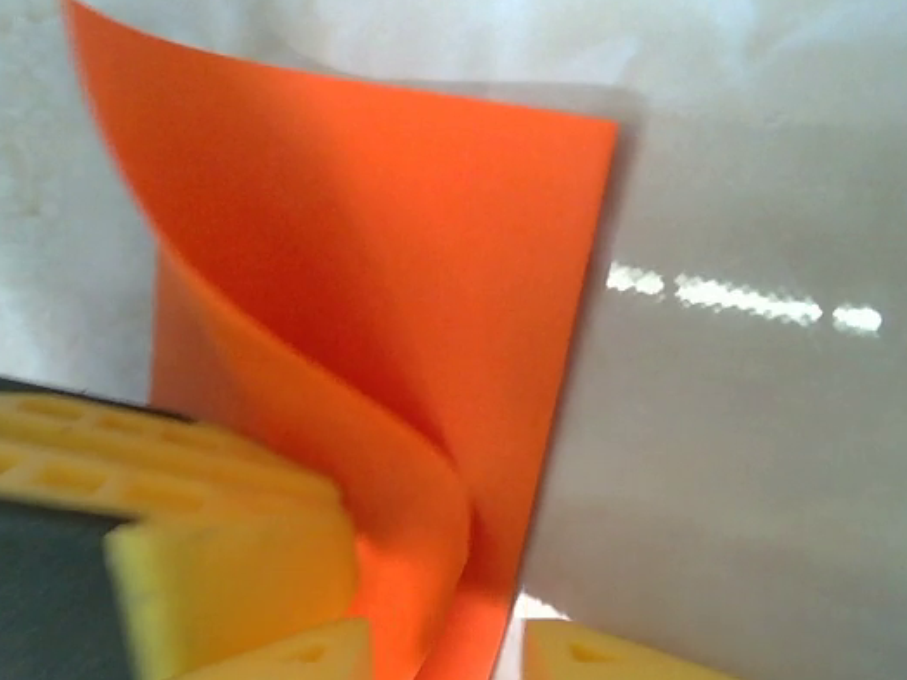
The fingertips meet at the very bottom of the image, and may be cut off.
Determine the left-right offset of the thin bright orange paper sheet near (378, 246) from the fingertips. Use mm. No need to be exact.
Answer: left by 11
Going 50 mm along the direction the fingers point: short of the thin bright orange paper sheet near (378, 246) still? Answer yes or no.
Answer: No.
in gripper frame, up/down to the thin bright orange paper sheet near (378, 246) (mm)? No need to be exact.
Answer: up by 48
